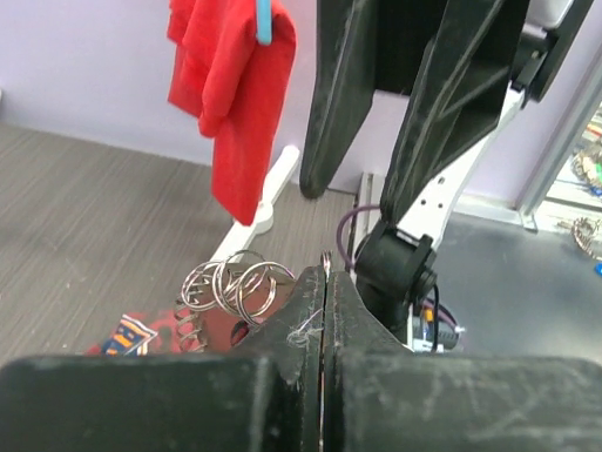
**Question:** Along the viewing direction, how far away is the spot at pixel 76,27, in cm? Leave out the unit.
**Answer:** 73.2

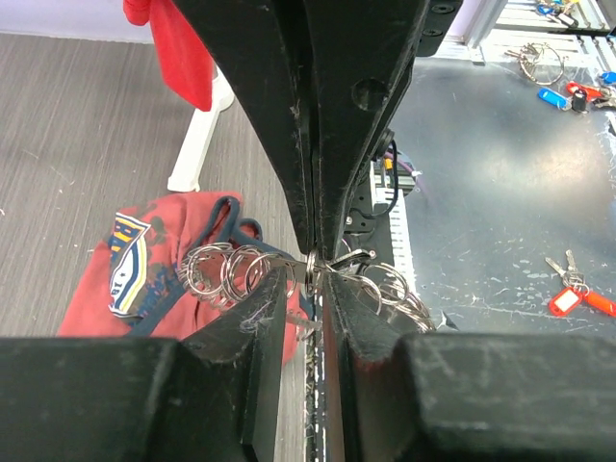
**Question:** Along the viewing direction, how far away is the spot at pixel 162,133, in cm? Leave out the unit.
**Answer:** 54.9

